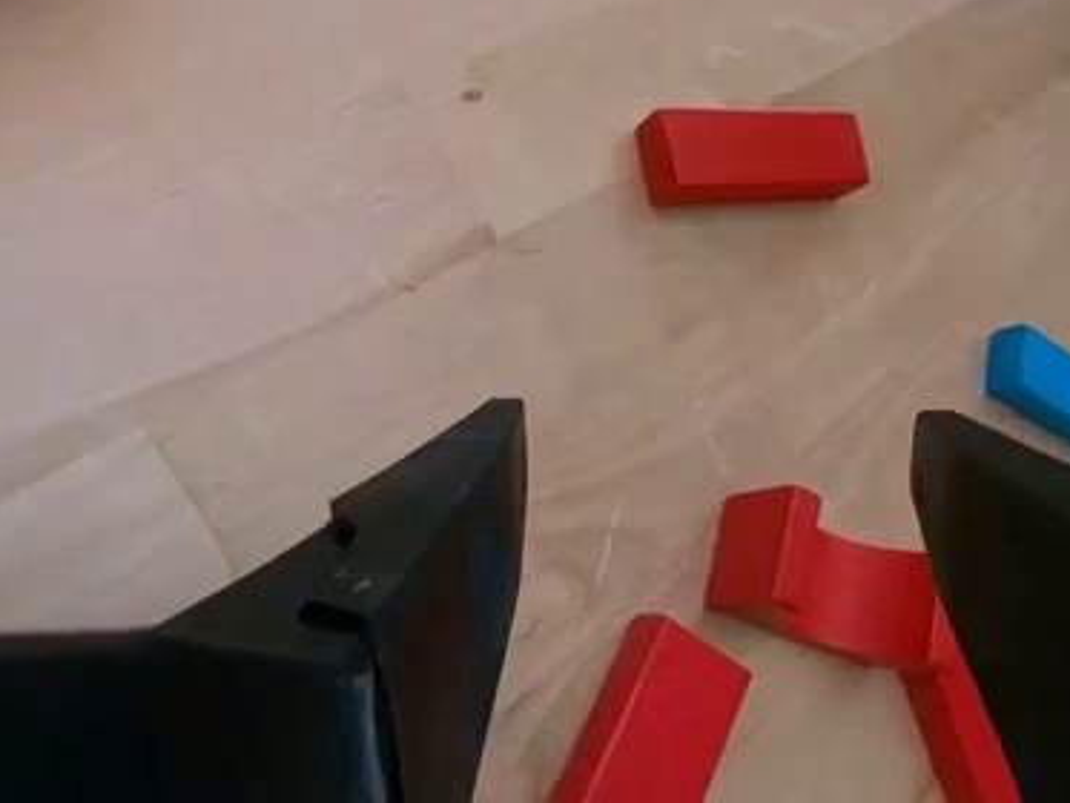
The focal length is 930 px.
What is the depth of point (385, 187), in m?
0.23
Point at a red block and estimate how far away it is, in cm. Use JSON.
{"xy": [721, 156], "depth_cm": 26.9}
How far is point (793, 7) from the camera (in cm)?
32.6
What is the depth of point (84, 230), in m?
0.19
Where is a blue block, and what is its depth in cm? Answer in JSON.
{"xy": [1039, 377], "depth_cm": 31.5}
